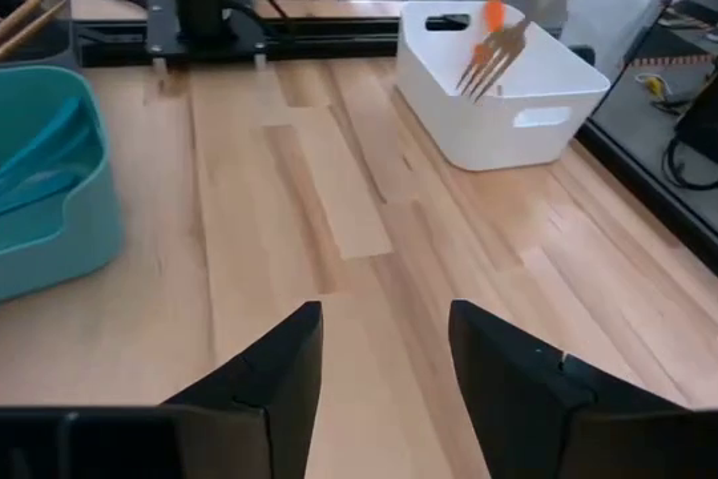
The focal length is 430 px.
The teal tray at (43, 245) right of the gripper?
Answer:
No
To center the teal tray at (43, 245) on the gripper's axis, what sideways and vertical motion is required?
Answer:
181 millimetres to the left and 29 millimetres down
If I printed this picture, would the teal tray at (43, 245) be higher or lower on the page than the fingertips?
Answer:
Higher
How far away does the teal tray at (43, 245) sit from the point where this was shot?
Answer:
Roughly 236 millimetres
